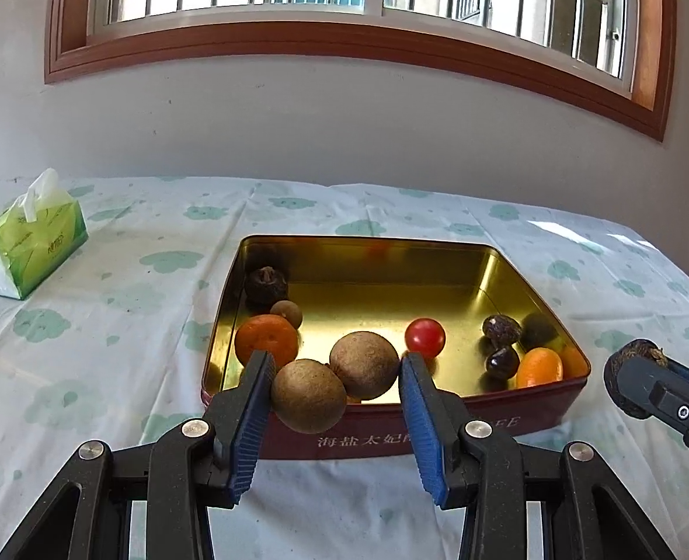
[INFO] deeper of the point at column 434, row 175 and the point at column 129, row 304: the point at column 434, row 175
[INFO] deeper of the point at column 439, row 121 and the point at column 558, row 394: the point at column 439, row 121
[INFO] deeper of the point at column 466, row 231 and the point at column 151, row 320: the point at column 466, row 231
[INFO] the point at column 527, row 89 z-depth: 576 mm
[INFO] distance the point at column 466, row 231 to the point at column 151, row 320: 401 mm
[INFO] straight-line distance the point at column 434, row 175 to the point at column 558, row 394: 577 mm
